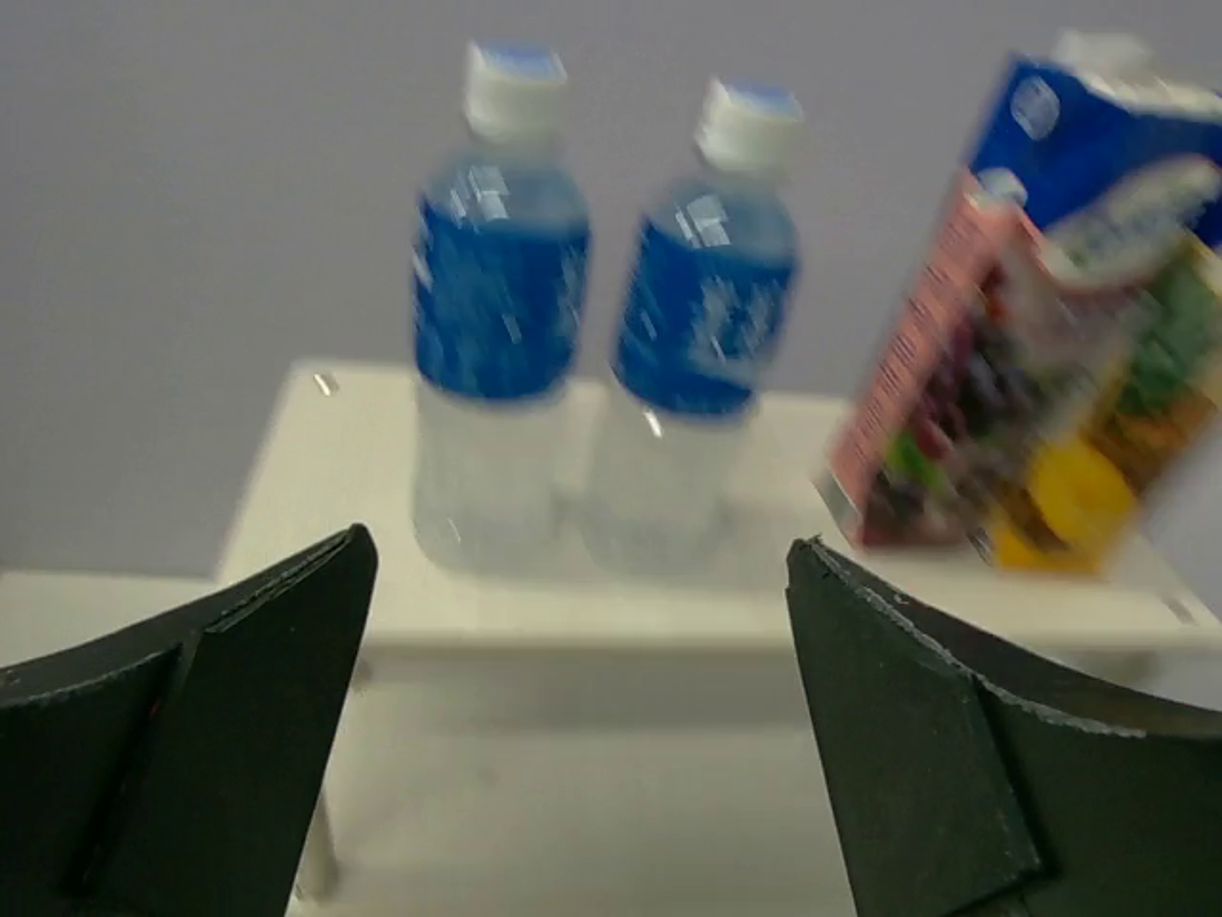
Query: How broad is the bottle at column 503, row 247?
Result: 6.1 centimeters
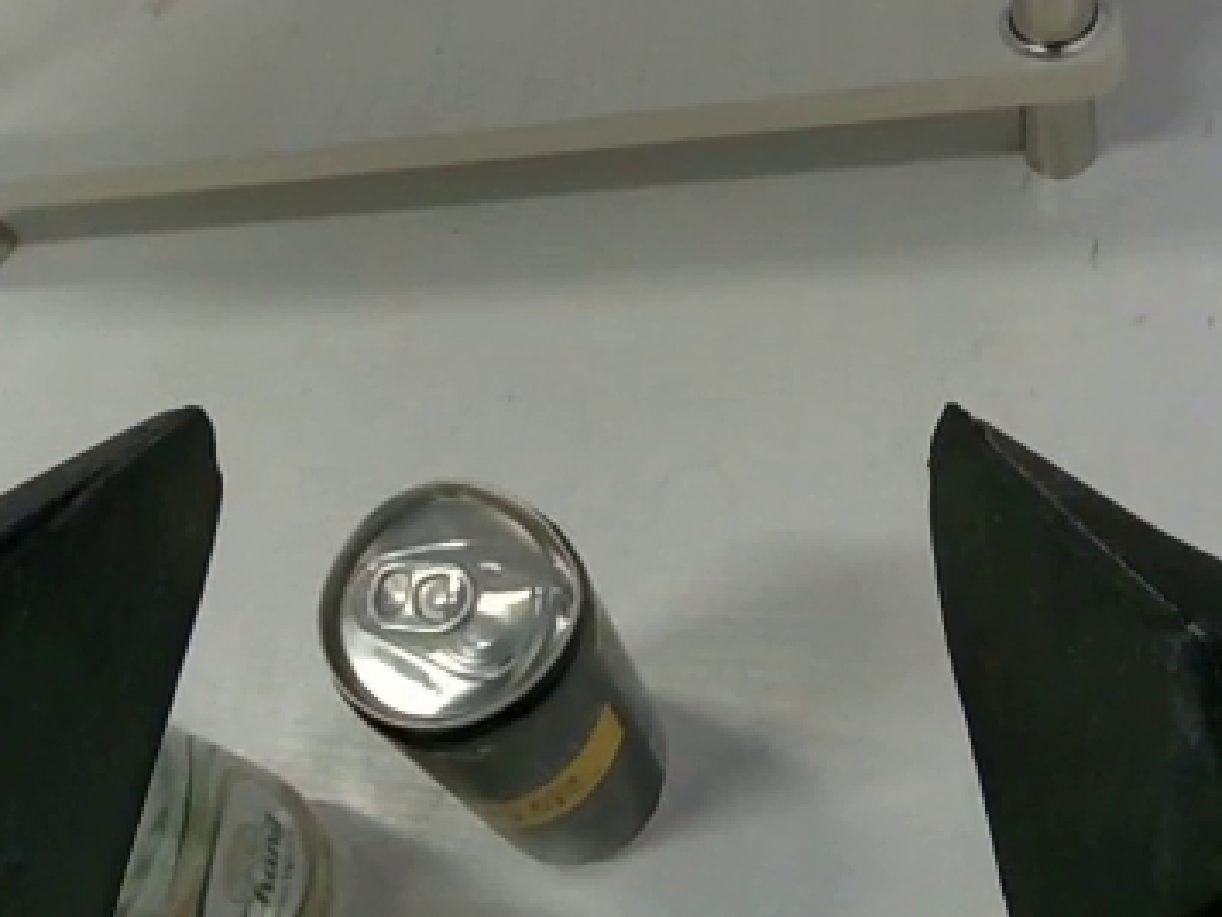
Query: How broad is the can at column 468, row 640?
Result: 5.1 centimeters
